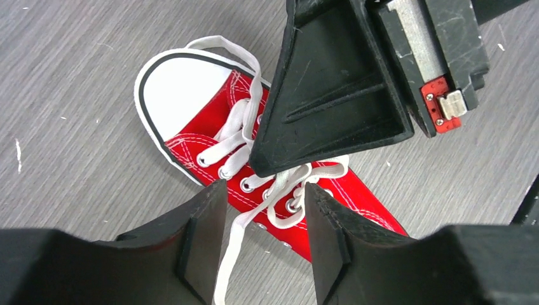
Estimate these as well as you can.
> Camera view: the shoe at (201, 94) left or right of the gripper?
left
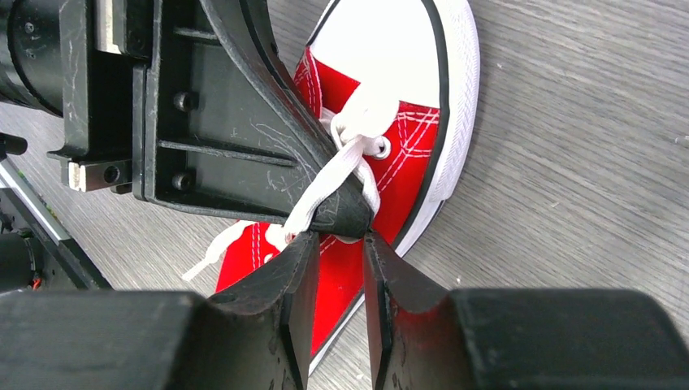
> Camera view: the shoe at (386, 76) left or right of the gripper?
right
